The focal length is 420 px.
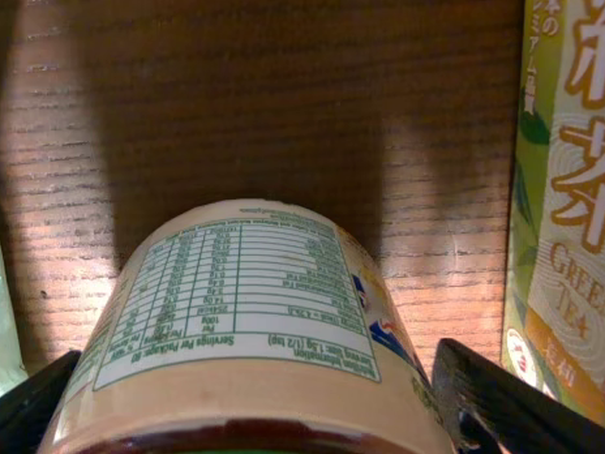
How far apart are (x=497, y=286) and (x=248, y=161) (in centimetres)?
7.2

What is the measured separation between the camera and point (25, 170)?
3.45 inches

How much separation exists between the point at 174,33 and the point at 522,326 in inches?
3.96

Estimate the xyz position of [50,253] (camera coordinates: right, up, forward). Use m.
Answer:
(-0.063, -0.007, 0.098)

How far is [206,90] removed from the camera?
8.4cm

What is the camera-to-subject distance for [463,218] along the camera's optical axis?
104 millimetres

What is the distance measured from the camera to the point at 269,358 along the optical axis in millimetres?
52

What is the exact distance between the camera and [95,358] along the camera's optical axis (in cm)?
6.0

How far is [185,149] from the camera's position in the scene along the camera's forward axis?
89 mm

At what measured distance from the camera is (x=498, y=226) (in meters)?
0.106

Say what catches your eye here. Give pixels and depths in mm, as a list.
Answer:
- small round tub (244,322): 57 mm
- green tea carton (590,202): 76 mm

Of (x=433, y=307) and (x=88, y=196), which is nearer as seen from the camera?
(x=88, y=196)

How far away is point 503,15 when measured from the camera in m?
0.083

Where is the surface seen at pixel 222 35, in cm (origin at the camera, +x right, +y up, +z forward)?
(-1.5, 3.6, 7.9)

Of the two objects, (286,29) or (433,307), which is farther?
(433,307)

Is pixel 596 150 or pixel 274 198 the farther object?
pixel 274 198

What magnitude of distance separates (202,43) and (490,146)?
0.211 feet

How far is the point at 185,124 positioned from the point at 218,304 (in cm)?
4.4
